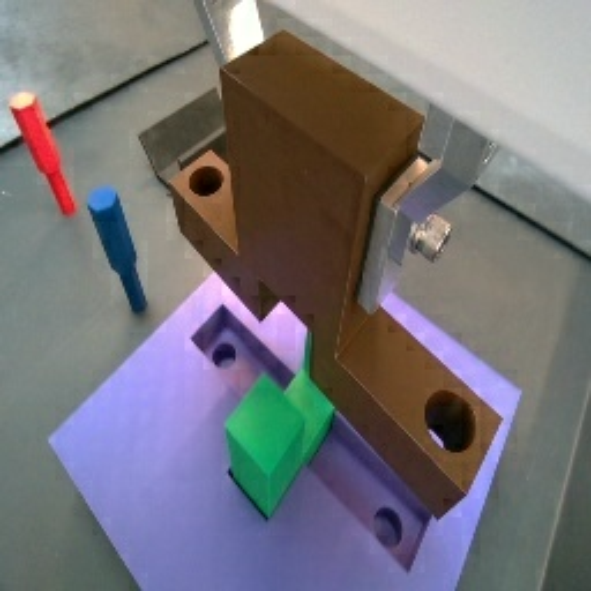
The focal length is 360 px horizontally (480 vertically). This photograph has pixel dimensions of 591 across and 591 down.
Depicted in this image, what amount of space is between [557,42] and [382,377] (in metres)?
0.114

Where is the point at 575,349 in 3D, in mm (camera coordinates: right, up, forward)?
(275, -37, 343)

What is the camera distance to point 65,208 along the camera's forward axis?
1.315 ft

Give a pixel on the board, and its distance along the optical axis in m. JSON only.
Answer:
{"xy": [139, 442], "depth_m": 0.230}

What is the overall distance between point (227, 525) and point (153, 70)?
54.8 centimetres

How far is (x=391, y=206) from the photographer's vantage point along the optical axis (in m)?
0.106

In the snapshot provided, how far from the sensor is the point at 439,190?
9.8 centimetres

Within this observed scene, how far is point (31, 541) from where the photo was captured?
248 mm

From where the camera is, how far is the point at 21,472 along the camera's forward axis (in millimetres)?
270

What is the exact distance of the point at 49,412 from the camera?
0.962ft

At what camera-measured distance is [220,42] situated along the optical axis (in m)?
0.131

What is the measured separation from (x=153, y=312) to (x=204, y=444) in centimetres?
14.9

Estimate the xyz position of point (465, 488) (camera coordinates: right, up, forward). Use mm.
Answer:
(65, -53, 133)

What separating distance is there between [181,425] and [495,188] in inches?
16.34

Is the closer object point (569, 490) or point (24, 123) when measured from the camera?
point (569, 490)

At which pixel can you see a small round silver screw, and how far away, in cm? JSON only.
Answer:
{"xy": [430, 234], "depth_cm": 10.7}

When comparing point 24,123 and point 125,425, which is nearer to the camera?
point 125,425

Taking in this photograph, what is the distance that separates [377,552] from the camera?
205 mm

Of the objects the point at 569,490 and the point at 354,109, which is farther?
the point at 569,490
